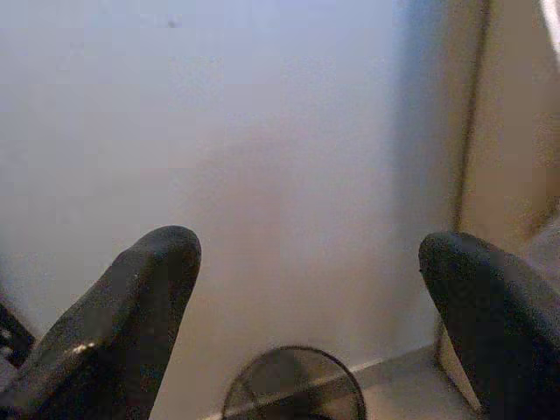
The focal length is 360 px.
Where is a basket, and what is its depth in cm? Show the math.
Pixel: (293, 389)
Opposite edges: (232, 382), (357, 382)
Span in pixels = 357 - 232 = 125 px
Physical span: about 26.6 cm
Depth = focal length * physical span / span in pixels = 360 * 26.6 / 125 = 76.6 cm
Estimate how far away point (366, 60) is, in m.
0.429
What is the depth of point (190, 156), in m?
0.434
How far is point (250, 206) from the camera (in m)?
0.494
